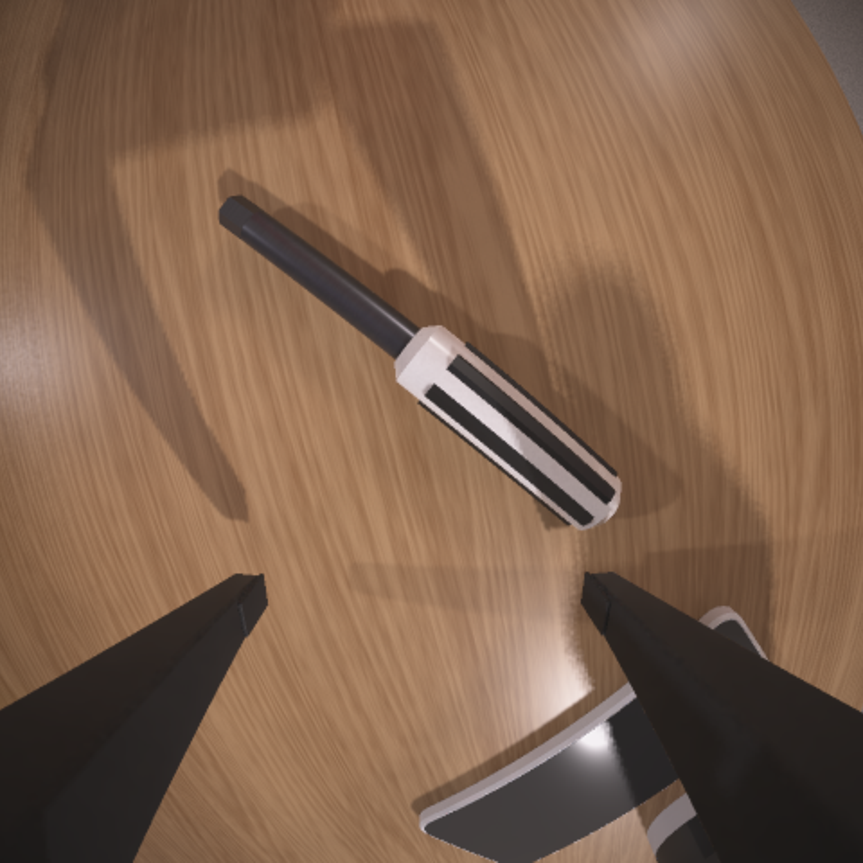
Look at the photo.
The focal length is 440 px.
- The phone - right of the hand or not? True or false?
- true
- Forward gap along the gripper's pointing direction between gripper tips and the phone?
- roughly 0.5 centimetres
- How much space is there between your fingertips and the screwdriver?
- roughly 5.3 centimetres
